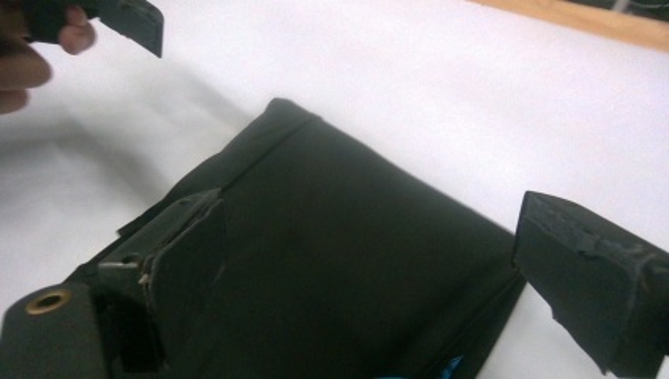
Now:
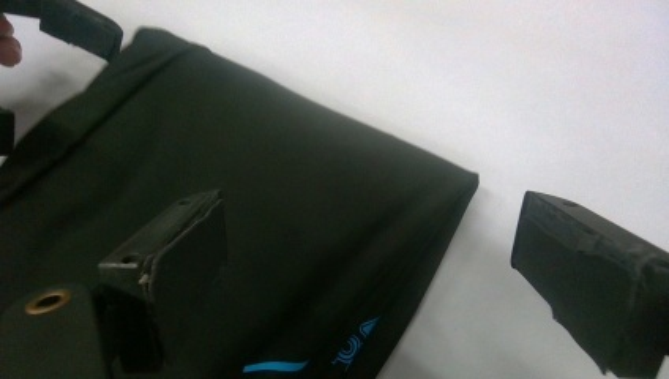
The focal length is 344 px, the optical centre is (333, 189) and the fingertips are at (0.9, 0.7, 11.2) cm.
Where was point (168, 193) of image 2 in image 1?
[289, 245]
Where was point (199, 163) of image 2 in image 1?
[317, 216]
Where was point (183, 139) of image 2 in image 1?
[304, 195]
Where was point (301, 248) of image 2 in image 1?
[401, 295]
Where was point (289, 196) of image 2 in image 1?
[390, 252]
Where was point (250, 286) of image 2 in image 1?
[359, 321]
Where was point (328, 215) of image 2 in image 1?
[422, 271]
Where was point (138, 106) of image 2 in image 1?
[267, 163]
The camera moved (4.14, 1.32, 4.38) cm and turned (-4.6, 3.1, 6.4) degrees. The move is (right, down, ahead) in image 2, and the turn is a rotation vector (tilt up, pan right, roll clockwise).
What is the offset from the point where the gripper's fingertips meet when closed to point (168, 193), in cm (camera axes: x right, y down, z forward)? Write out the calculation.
Same point in image 1: (289, 245)
Lens distortion: small
Without the rotation = (289, 245) rotated by (4.6, -3.1, -6.4) degrees = (276, 223)
Disparity in x = 276 - 168 = 108 px
Pixels from centre = 276 - 333 = -57 px
Depth = (focal length * move right - pixels from centre * move ahead) / disparity = (344 * 4.14 - (-57) * 4.38) / 108 = (1424.16 - (-249.66)) / 108 = 1673.82 / 108 = 15.5 cm
Right of the camera = (x - centre x) * depth / focal length = (168 - 333) * 15.5 / 344 = -7.4 cm
Down from the camera = (y - centre y) * depth / focal length = (193 - 189) * 15.5 / 344 = 0.2 cm
From the fingertips = (right, down, depth) - fingertips = (-7.4, 0.2, 15.5) - (0.9, 0.7, 11.2) = (-8.3, -0.5, 4.3) cm
Between the fingers? no
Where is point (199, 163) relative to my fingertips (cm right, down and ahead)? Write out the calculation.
Same point in image 1: (317, 216)
Lens distortion: small
Without the rotation = (317, 216) rotated by (4.6, -3.1, -6.4) degrees = (300, 191)
Disparity in x = 300 - 199 = 101 px
Pixels from centre = 300 - 333 = -33 px
Depth = (focal length * move right - pixels from centre * move ahead) / disparity = (344 * 4.14 - (-33) * 4.38) / 101 = (1424.16 - (-144.54)) / 101 = 1568.7 / 101 = 15.5 cm
Right of the camera = (x - centre x) * depth / focal length = (199 - 333) * 15.5 / 344 = -6.0 cm
Down from the camera = (y - centre y) * depth / focal length = (163 - 189) * 15.5 / 344 = -1.2 cm
From the fingertips = (right, down, depth) - fingertips = (-6.0, -1.2, 15.5) - (0.9, 0.7, 11.2) = (-6.9, -1.9, 4.3) cm
Between the fingers? no
